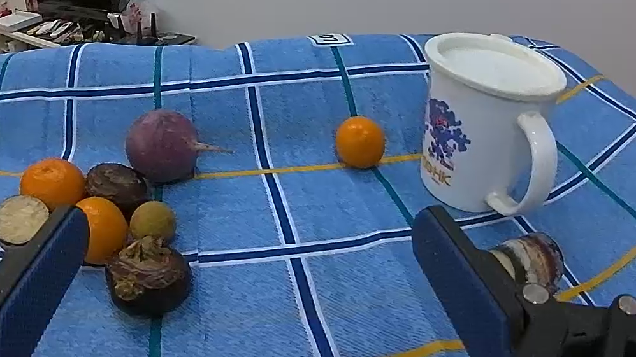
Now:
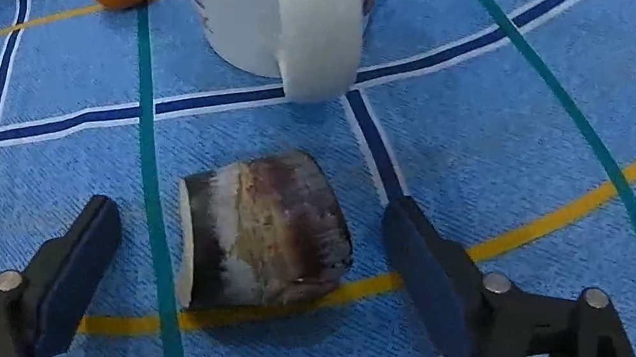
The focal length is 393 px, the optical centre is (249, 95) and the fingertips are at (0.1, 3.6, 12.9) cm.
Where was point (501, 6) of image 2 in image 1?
[581, 160]
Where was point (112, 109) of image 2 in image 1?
[396, 231]
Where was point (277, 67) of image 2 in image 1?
[484, 204]
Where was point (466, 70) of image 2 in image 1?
[569, 198]
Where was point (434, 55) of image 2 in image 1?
[552, 192]
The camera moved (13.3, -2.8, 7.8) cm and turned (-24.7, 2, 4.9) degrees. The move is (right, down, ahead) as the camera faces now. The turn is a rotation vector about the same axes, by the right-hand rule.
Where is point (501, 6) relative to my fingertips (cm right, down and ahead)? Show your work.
Match in image 1: (581, 160)
Lens distortion: too large to triangulate
Estimated depth: about 14.0 cm
Right of the camera: about 10.8 cm
Down from the camera: about -3.8 cm
From the fingertips = (right, down, depth) - fingertips = (10.8, -3.8, 14.0) - (0.1, 3.6, 12.9) = (10.7, -7.4, 1.1) cm
Between the fingers? no
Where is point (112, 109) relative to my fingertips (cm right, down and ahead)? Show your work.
Match in image 1: (396, 231)
Lens distortion: too large to triangulate
Estimated depth: about 14.7 cm
Right of the camera: about -5.4 cm
Down from the camera: about 0.6 cm
From the fingertips = (right, down, depth) - fingertips = (-5.4, 0.6, 14.7) - (0.1, 3.6, 12.9) = (-5.5, -3.0, 1.8) cm
Between the fingers? no
